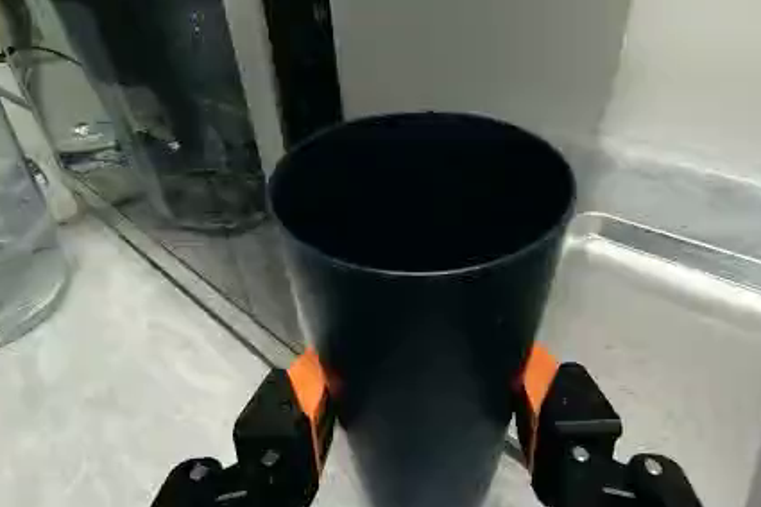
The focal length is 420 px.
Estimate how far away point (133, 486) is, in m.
0.27
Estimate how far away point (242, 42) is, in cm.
15.2
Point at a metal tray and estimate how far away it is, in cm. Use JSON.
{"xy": [701, 339], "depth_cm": 36.7}
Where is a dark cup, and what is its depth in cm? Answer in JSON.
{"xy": [423, 219], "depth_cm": 16.6}
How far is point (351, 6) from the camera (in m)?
0.16
